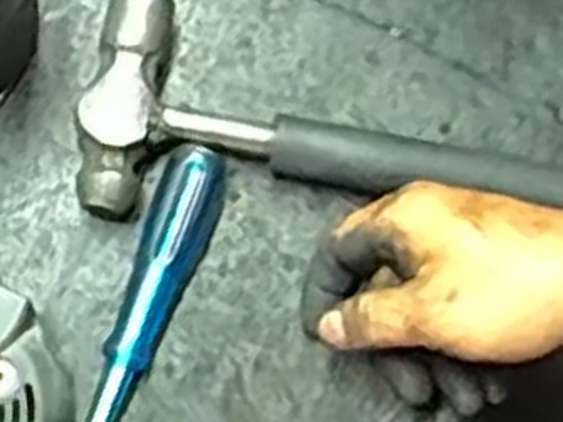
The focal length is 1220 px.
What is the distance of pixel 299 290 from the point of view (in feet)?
1.92

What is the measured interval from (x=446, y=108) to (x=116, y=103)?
0.16 metres

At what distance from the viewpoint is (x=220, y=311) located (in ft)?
1.89

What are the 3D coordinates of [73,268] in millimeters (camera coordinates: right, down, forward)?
(-99, 27, 573)

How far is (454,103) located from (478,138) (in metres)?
0.02

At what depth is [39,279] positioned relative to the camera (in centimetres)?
57.2

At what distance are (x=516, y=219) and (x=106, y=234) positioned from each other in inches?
7.44

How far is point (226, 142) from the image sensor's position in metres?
0.57

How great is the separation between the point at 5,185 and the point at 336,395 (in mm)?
185

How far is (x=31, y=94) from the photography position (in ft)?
1.93

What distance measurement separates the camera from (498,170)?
1.909ft

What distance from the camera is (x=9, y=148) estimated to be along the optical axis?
23.00 inches

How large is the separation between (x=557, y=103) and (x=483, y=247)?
137mm

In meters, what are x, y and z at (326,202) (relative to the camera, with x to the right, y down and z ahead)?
(0.021, -0.004, 0.593)

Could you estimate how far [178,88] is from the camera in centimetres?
59.6

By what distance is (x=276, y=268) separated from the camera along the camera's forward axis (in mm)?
586

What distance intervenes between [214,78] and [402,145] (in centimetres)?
9.7

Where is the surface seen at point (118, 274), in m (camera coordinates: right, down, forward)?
(-0.077, 0.030, 0.575)
